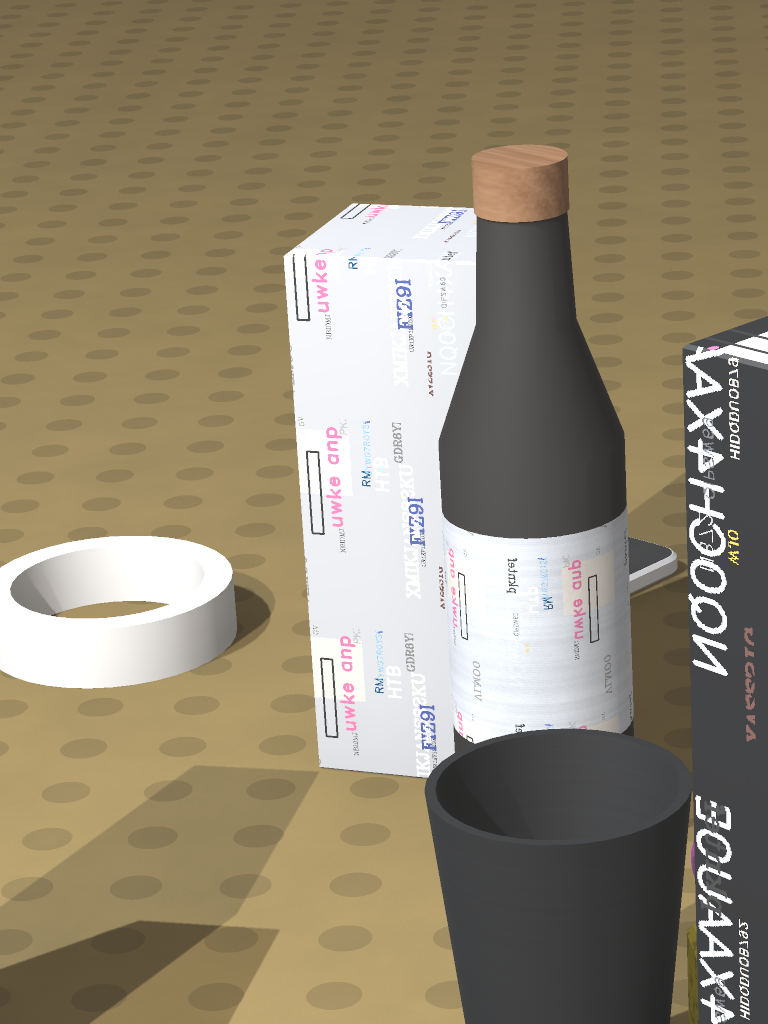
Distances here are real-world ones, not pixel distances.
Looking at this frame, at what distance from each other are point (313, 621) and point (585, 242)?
0.679m

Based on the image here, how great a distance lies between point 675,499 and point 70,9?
1212 millimetres

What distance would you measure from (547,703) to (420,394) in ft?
0.374

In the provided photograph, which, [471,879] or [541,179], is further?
[541,179]

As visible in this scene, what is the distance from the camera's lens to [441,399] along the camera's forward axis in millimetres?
1034

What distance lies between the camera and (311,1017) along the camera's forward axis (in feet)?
3.076

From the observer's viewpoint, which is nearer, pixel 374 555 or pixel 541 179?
pixel 541 179

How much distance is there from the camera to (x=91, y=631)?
1.171 metres

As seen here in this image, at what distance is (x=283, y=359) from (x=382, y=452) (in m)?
0.508

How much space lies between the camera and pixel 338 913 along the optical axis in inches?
39.32

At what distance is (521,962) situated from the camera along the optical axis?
82.9 cm

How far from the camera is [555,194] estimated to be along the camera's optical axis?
962 millimetres

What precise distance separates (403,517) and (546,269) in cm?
12.4

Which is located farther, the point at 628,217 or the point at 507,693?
the point at 628,217

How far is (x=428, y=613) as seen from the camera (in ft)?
3.492

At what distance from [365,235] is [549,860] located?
0.306 meters

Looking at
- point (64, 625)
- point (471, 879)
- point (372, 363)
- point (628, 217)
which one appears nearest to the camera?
point (471, 879)

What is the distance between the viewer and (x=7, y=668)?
1.196 metres

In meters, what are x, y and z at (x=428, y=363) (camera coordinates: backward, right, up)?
(-1.031, 0.015, 0.049)

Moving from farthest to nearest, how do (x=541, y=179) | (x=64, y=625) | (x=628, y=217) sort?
1. (x=628, y=217)
2. (x=64, y=625)
3. (x=541, y=179)

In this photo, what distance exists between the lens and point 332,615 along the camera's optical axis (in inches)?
42.42

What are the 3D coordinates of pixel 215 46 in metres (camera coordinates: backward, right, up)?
(-2.263, -0.122, 0.338)

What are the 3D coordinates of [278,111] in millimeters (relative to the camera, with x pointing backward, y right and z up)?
(-2058, -70, 265)
